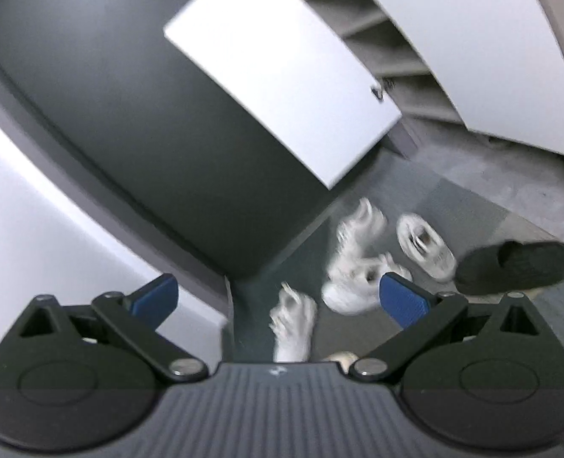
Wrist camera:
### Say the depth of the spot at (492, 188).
72.7 cm

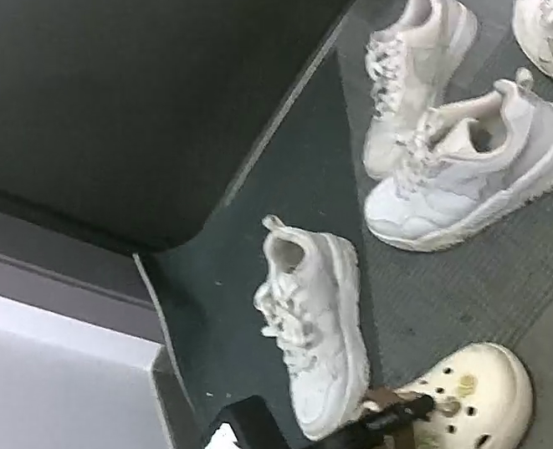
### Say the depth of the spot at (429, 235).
67.8 cm

